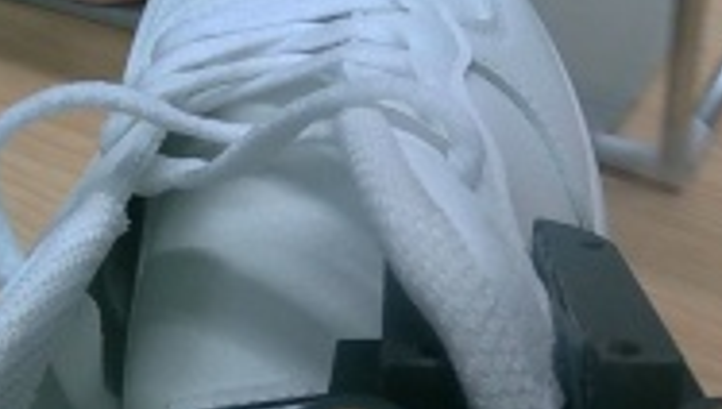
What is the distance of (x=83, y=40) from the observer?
449 mm

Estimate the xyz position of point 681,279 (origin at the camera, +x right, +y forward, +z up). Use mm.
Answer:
(105, 267, -25)

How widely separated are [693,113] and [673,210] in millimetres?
35

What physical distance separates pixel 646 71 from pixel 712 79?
26mm

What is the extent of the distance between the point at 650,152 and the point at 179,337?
21.8cm

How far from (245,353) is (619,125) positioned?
0.238 m

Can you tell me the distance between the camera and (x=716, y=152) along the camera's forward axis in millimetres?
303

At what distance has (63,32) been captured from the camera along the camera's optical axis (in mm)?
459

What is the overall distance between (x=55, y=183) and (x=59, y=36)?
0.121 m

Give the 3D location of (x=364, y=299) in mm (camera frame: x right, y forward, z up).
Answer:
(1, 119, -13)

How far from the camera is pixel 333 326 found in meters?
0.119

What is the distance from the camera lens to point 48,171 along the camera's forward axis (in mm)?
376

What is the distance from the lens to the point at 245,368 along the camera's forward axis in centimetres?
12.0

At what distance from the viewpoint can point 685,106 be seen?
0.271m

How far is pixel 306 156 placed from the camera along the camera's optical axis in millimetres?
130

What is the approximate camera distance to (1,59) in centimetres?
45.2

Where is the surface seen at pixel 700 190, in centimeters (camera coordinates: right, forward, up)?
(12.1, 29.2, 0.5)
